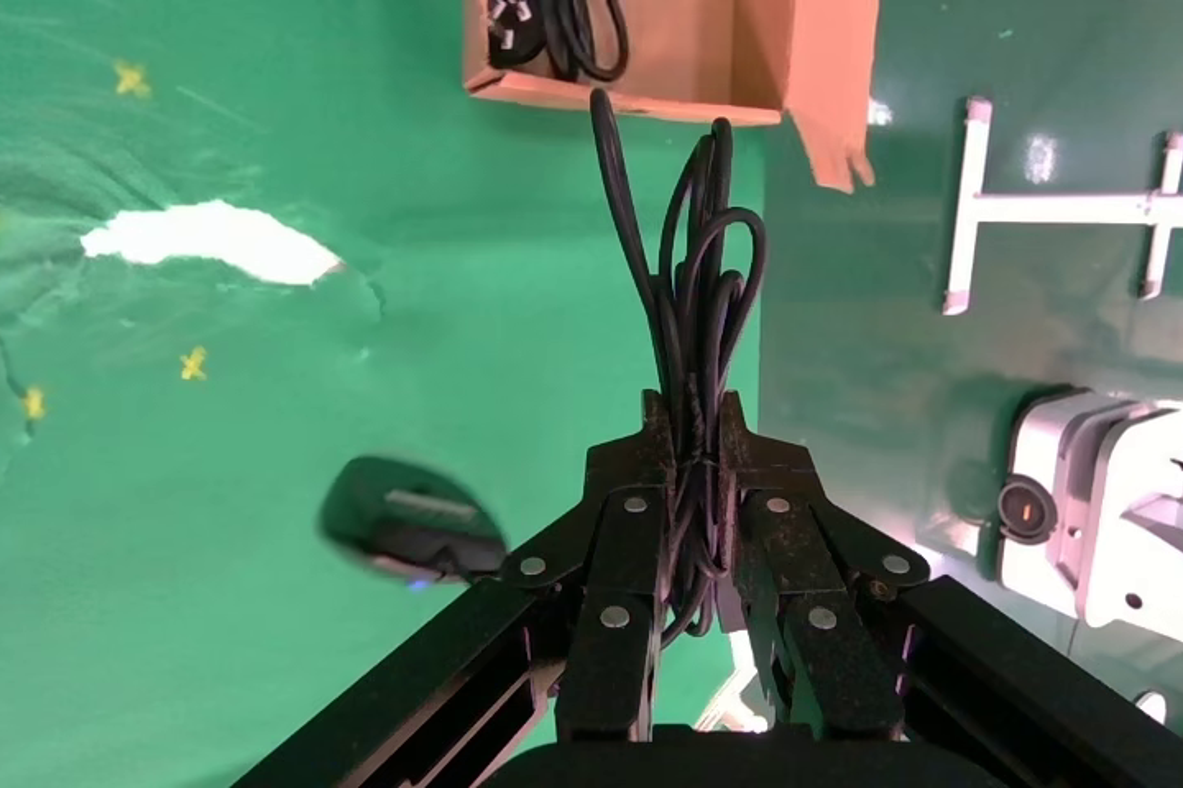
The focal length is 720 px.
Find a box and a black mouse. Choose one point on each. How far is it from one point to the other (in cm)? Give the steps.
Box: pixel (763, 50), depth ≈ 43.9 cm
Black mouse: pixel (411, 522), depth ≈ 41.0 cm
Gap across the image ≈ 35.3 cm
Depth gap = 43.9 - 41.0 = 2.9 cm
Distance = √(gap across the image² + depth gap²) = √(35.3² + 2.9²) = 35.4 cm
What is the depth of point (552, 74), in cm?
38.5
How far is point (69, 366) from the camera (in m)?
0.314
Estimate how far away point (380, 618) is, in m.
0.413
